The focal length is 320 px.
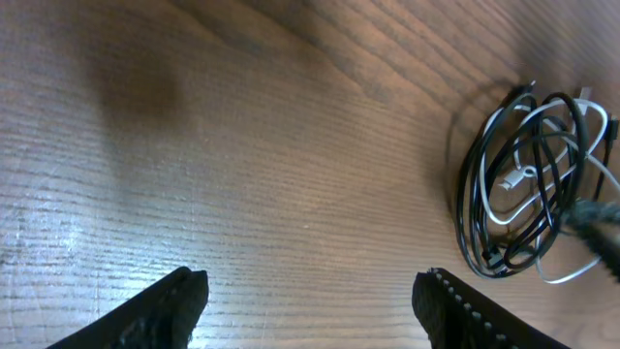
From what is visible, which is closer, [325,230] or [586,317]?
[325,230]

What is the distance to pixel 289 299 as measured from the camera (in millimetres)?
193

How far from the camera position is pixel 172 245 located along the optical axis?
153 mm

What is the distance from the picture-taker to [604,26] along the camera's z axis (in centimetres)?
29.5

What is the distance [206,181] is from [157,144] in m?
0.03

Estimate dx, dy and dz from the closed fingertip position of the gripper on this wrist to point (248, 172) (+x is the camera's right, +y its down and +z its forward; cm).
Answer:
(-3.2, -3.5, 6.8)

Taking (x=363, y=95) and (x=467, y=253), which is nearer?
(x=363, y=95)

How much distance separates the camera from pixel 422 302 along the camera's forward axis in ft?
0.33

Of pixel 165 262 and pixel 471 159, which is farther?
pixel 471 159

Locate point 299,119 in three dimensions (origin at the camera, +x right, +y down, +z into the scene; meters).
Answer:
(-0.007, -0.030, 0.170)

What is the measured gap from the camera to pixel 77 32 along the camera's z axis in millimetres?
119

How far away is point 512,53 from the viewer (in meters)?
0.24

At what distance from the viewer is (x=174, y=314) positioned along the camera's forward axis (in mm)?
82

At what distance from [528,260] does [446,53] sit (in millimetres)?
221

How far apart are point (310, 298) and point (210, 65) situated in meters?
0.15

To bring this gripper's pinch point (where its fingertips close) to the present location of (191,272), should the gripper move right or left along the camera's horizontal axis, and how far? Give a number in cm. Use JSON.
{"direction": "left", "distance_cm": 3.5}

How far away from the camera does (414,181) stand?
0.22m

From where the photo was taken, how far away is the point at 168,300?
3.06 inches

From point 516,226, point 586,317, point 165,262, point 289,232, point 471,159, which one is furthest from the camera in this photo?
point 586,317

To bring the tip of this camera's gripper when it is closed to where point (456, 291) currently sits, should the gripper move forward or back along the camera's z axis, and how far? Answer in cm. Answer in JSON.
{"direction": "back", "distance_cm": 1.7}

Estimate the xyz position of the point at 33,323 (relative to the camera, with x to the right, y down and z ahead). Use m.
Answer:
(-0.119, 0.064, 0.134)

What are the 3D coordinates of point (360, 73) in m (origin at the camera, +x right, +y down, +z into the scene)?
(0.028, -0.059, 0.182)

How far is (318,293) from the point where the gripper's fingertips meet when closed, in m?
0.12

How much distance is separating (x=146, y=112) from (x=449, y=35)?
0.19 m

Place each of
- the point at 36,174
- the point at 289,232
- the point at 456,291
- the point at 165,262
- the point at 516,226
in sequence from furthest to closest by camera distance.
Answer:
the point at 516,226, the point at 289,232, the point at 165,262, the point at 36,174, the point at 456,291

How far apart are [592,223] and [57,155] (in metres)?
0.27
